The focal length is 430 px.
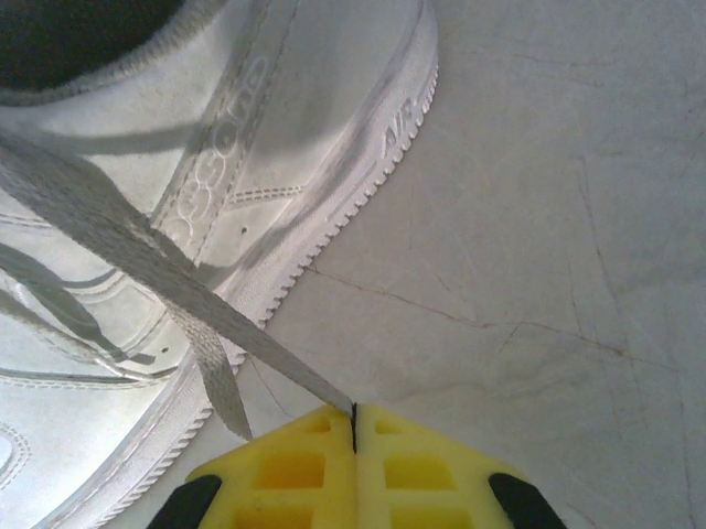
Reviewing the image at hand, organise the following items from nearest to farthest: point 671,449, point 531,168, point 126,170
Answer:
point 126,170 → point 671,449 → point 531,168

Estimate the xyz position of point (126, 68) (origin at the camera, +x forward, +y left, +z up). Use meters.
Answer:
(0.075, 0.039, 0.035)

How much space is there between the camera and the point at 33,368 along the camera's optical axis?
4.58 inches

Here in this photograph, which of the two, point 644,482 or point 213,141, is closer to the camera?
point 213,141

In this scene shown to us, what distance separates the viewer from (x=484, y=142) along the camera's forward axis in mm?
141

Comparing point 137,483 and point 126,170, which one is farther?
point 137,483

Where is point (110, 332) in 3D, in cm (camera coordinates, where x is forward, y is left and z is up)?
(10.9, 6.0, -1.7)

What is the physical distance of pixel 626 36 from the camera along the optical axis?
0.430ft

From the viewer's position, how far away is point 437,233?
14.2 centimetres

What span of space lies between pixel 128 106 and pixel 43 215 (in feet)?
0.083

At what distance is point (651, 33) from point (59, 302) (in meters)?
0.179

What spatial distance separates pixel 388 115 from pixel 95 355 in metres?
0.104

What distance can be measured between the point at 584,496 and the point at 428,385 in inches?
1.99

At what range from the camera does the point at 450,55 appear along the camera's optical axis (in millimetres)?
150

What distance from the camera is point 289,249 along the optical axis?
137 mm

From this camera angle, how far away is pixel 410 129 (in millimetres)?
143

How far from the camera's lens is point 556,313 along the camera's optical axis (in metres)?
0.127
